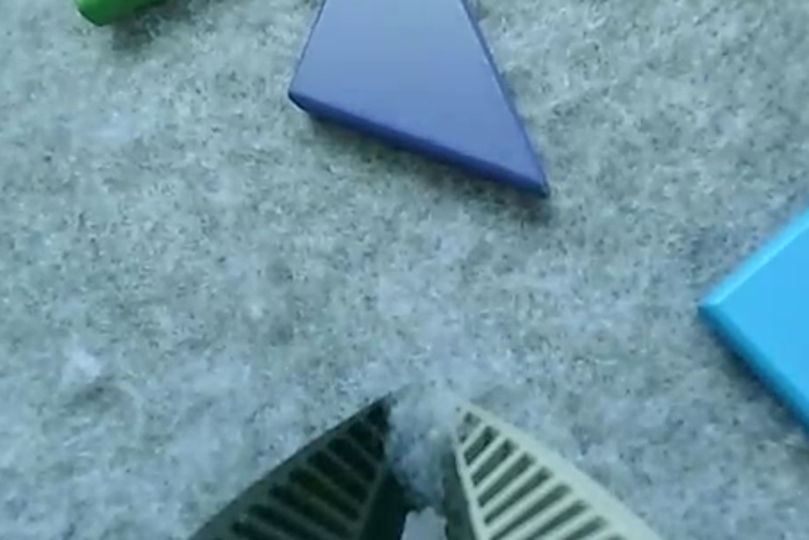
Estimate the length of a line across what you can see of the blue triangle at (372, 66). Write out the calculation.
True size ≈ 3.2 cm
Edges: (295, 101), (473, 21)
Size in pixels = √((473 − 295)² + (101 − 21)²) = 195 px
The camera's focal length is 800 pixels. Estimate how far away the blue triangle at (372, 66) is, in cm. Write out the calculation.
Distance = focal length × true size ÷ size in pixels = 800 × 3.2 ÷ 195 = 13.1 cm
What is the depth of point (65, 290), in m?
0.147
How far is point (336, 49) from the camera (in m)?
0.133
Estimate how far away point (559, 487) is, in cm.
10.1
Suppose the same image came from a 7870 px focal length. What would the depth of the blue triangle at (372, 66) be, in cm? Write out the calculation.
Distance = focal length × true size ÷ size in pixels = 7870 × 3.2 ÷ 195 = 129.1 cm
